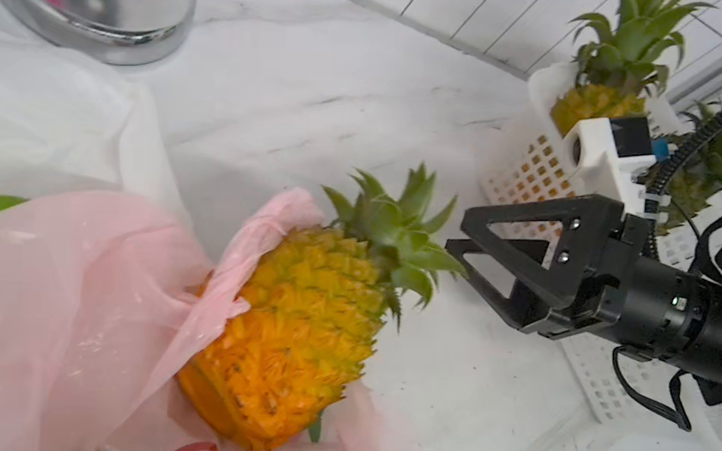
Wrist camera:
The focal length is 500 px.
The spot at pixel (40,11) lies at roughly 329 mm from the camera.
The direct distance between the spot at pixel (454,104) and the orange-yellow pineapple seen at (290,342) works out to 414 mm.
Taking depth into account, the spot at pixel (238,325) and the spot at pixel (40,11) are 250 mm apart.
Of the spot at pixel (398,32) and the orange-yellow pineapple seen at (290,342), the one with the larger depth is the spot at pixel (398,32).
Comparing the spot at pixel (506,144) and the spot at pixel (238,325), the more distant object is the spot at pixel (506,144).
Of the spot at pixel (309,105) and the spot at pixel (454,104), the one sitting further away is the spot at pixel (454,104).
